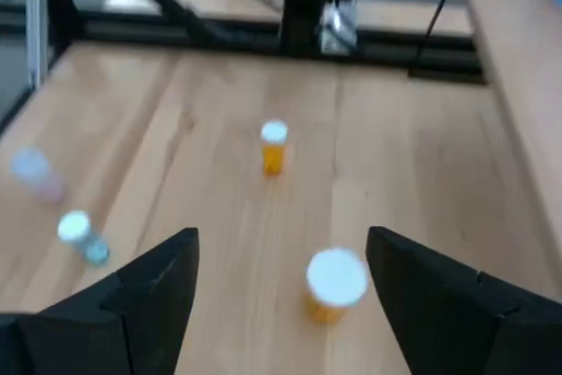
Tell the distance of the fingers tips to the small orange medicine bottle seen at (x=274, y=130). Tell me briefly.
roughly 26.1 cm
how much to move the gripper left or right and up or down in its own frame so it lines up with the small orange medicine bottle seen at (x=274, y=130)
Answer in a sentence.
Move 1.6 cm to the right and 2.4 cm down.
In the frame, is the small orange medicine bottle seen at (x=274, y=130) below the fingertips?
No.
